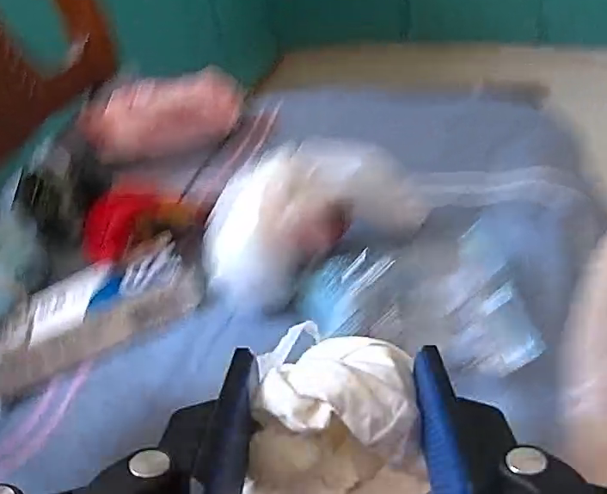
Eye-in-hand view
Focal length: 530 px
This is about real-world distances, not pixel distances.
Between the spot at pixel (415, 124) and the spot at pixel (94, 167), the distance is 23.5 cm.
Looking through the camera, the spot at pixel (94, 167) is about 36.2 cm away.
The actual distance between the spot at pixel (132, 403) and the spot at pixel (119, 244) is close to 9.7 cm.
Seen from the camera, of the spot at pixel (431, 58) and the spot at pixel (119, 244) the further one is the spot at pixel (431, 58).
